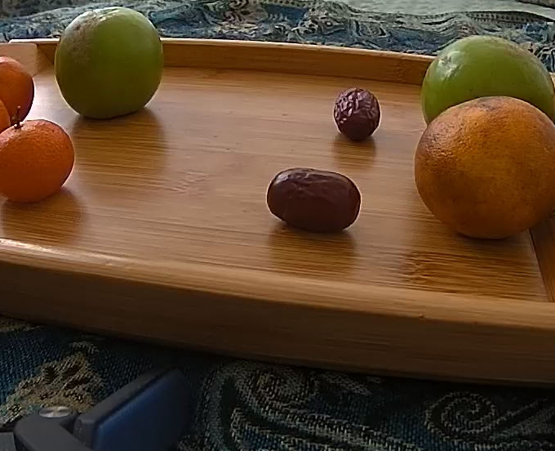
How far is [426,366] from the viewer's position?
147 mm

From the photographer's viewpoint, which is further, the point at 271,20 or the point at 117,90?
the point at 271,20

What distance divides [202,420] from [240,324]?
0.026m

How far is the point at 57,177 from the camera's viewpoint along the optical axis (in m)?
0.222

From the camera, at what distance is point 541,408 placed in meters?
0.141

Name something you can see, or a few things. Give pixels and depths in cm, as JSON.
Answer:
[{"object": "bamboo tray", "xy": [224, 299], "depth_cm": 14.9}]

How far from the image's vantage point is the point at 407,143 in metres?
0.273

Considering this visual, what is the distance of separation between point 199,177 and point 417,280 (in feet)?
0.336

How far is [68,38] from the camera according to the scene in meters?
0.287

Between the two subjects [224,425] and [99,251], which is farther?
[99,251]

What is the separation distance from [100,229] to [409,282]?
109 mm

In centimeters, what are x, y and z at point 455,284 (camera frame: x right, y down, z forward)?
(5.4, 1.8, 18.1)

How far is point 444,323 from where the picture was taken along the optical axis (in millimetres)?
139

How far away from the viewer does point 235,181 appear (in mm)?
241

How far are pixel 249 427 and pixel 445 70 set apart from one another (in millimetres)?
166

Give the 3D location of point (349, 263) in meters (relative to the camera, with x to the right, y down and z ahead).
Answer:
(0.023, 0.012, 0.192)

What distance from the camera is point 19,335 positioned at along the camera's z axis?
170 millimetres

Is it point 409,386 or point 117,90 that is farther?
point 117,90
